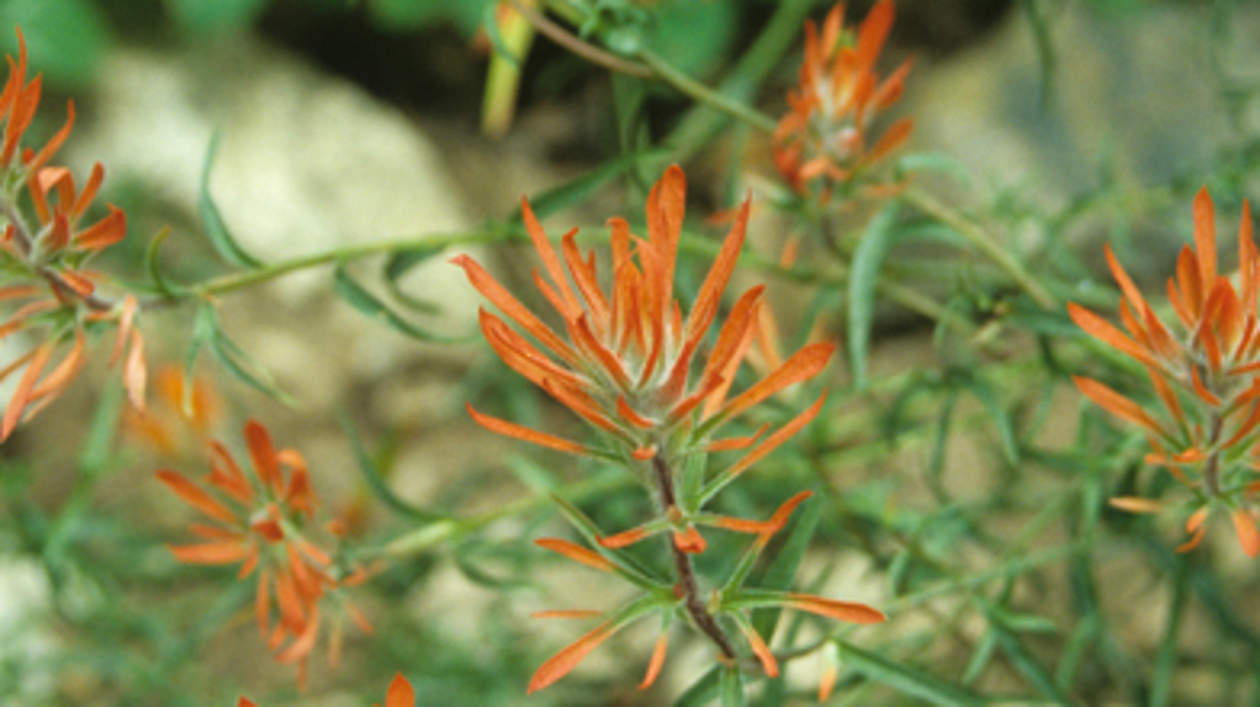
distance camera to the wildflower plant @ <1216, 371>: 287 millimeters
